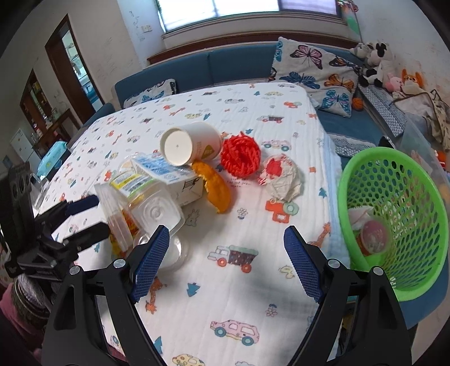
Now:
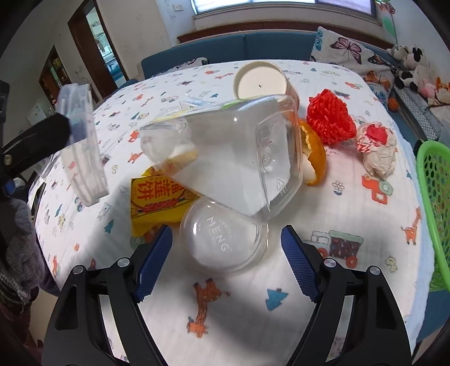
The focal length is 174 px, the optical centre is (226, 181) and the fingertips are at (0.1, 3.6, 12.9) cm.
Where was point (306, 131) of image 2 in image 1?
[206, 178]
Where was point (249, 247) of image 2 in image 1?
[177, 255]
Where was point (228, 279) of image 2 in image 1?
[165, 276]
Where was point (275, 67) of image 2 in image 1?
[185, 130]
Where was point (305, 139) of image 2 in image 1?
[204, 185]
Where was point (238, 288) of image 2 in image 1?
[171, 281]
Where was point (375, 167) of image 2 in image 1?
[274, 195]
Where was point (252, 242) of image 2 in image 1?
[178, 252]
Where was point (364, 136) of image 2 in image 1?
[264, 170]
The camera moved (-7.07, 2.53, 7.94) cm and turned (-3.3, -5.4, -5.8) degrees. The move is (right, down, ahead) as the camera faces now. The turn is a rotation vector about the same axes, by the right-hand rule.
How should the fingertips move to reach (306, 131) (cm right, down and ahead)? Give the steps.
Same point in image 1: (206, 178)
Lens distortion: too large to triangulate
Estimated depth ~ 13.1 cm
Right of the camera ~ 6.8 cm
Down from the camera ~ -4.3 cm
From the fingertips = (right, down, depth) - fingertips = (6.8, -4.3, 13.1) - (0.1, 3.6, 12.9) = (6.7, -7.9, 0.2) cm
Would closing now pinch that exact spot? no
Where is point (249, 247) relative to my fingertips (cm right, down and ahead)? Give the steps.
Same point in image 1: (177, 255)
Lens distortion: too large to triangulate
Estimated depth ~ 11.8 cm
Right of the camera ~ 1.7 cm
Down from the camera ~ 4.7 cm
From the fingertips = (right, down, depth) - fingertips = (1.7, 4.7, 11.8) - (0.1, 3.6, 12.9) = (1.6, 1.1, -1.1) cm
Would closing now pinch that exact spot? yes
